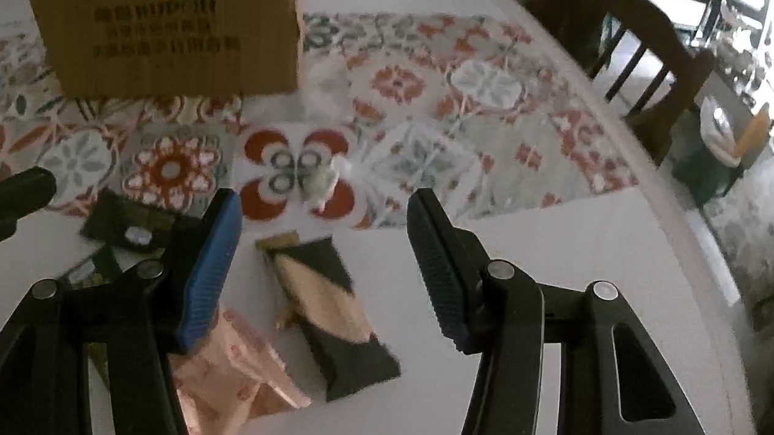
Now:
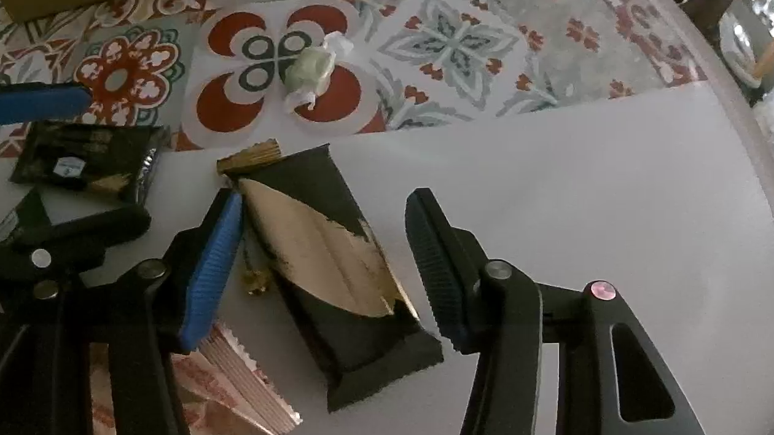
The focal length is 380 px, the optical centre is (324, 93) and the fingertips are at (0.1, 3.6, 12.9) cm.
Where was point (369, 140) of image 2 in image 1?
[359, 233]
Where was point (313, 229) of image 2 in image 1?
[321, 287]
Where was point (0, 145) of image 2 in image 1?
[65, 205]
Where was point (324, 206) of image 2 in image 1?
[328, 273]
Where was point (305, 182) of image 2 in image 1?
[316, 258]
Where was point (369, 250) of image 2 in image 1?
[355, 302]
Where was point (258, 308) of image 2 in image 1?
[286, 336]
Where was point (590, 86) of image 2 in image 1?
[526, 199]
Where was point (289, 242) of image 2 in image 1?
[306, 295]
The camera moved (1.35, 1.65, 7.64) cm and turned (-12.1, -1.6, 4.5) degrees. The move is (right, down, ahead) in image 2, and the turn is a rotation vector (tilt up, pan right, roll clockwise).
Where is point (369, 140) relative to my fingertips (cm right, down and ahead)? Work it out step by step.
Match in image 1: (359, 233)
Lens distortion: small
Without the rotation = (359, 233) rotated by (12.1, 1.6, -4.5) degrees = (375, 144)
Parallax in x = 375 − 369 = 6 px, too small to triangulate
Depth by eye ≈ 15.6 cm
Right of the camera = (x − centre x) × depth ÷ focal length = (369 − 324) × 15.6 ÷ 380 = 1.8 cm
Down from the camera = (y − centre y) × depth ÷ focal length = (140 − 93) × 15.6 ÷ 380 = 1.9 cm
Offset = (right, down, depth) − fingertips = (1.8, 1.9, 15.6) − (0.1, 3.6, 12.9) = (1.7, -1.7, 2.7) cm
Between the fingers? no
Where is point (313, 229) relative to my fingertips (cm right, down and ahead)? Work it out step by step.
Match in image 1: (321, 287)
Lens distortion: too large to triangulate
Depth by eye ≈ 11.5 cm
Right of the camera ≈ -0.4 cm
Down from the camera ≈ 4.3 cm
Offset = (right, down, depth) − fingertips = (-0.4, 4.3, 11.5) − (0.1, 3.6, 12.9) = (-0.5, 0.7, -1.4) cm
Between the fingers? yes
